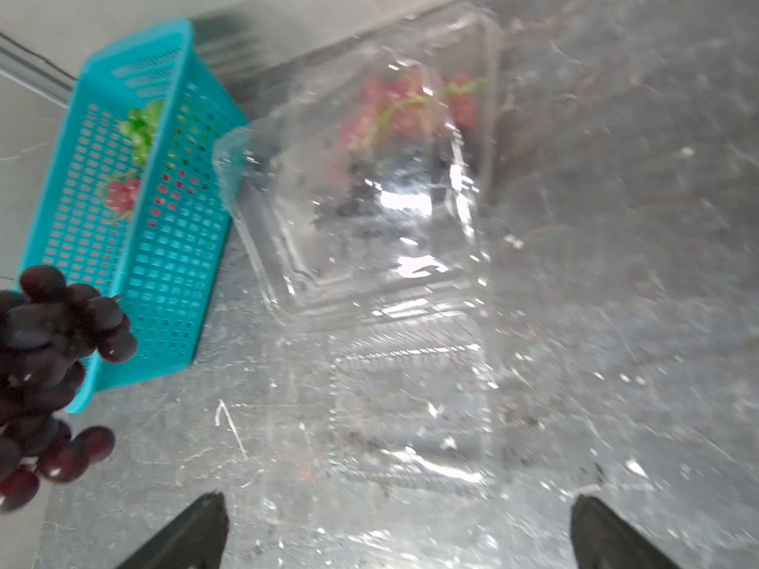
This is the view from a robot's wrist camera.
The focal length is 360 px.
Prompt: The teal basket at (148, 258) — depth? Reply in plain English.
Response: The photo places the teal basket at a depth of 329mm.

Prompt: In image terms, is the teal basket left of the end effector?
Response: Yes.

